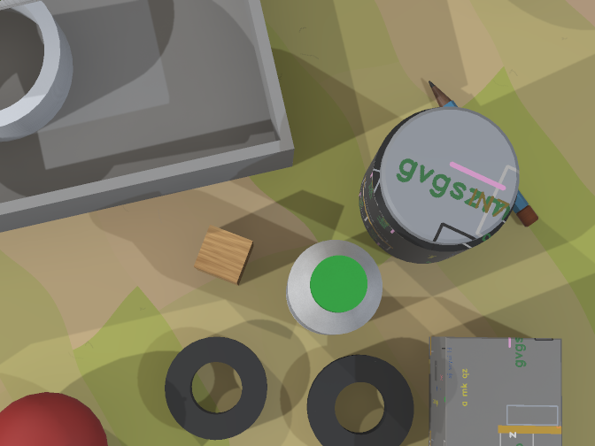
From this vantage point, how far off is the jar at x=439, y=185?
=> 0.655 meters
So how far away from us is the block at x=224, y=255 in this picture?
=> 0.742 meters
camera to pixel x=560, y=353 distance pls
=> 0.705 meters
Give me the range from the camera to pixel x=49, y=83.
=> 0.739 meters
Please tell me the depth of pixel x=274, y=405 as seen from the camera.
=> 0.774 meters
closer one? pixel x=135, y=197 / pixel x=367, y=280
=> Pixel x=367, y=280
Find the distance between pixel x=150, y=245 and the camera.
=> 0.782 meters
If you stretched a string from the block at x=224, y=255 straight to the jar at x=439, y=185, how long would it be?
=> 0.153 meters
